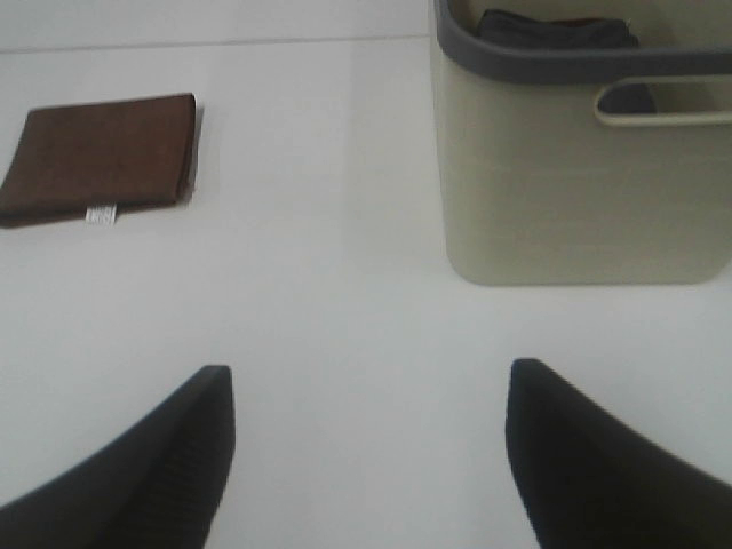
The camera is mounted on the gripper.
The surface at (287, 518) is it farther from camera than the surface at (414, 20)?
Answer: no
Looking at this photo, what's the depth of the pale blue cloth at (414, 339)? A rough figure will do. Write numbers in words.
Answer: no pale blue cloth in view
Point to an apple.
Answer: not found
